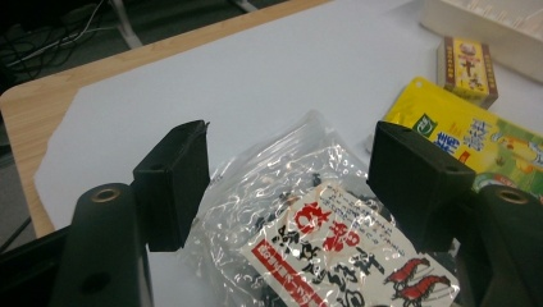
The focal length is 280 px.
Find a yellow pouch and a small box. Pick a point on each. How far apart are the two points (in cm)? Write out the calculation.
Yellow pouch: at (473, 137), depth ≈ 28.9 cm
Small box: at (468, 68), depth ≈ 35.1 cm
Offset across the image ≈ 10.0 cm
Depth offset = 35.1 − 28.9 = 6.2 cm
Total distance = √(offset across the image² + depth offset²) = √(10.0² + 6.2²) = 11.8 cm
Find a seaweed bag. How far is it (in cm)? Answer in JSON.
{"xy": [307, 224], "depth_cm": 21.1}
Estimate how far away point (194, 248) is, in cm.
21.6
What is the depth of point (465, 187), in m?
0.073
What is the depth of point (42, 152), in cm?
28.0
